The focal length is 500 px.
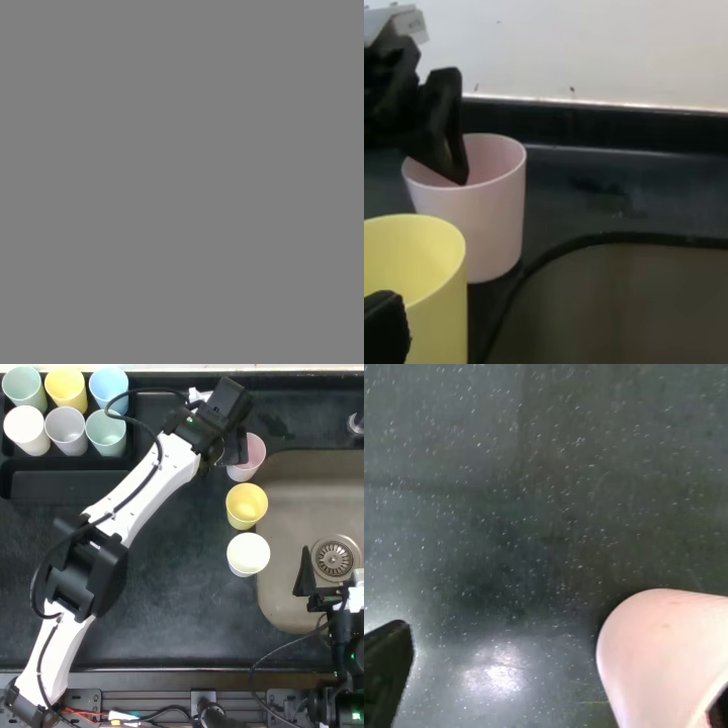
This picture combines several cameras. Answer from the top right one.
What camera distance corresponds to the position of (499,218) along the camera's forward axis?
13.19 inches

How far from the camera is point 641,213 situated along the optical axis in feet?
1.35

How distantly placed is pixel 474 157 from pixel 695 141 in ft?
0.75

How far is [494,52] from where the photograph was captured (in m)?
0.51

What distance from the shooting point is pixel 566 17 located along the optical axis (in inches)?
18.54

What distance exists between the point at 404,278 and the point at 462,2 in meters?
0.30

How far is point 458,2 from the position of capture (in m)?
0.49

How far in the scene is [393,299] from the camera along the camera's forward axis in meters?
0.10

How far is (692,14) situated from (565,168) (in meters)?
0.19

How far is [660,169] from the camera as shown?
0.47m

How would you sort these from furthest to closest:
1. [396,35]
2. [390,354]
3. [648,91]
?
[648,91]
[396,35]
[390,354]

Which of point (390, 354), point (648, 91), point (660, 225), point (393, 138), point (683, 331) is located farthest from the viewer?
point (648, 91)

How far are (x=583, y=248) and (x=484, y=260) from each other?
0.264 ft

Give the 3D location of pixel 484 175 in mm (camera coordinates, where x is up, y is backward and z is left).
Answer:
(5, -377, 43)

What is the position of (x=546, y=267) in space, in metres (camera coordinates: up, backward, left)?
(-0.063, -0.373, -0.002)

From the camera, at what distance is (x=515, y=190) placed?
338mm

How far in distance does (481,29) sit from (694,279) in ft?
1.02

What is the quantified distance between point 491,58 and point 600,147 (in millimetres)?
140

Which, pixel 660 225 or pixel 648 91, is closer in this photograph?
pixel 660 225

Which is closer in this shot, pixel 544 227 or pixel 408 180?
pixel 408 180

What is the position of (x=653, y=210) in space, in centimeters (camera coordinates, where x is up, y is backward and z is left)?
(-2.5, -41.4, -9.1)

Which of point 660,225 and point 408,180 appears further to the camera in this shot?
point 660,225

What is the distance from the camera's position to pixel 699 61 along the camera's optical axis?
45.9 centimetres
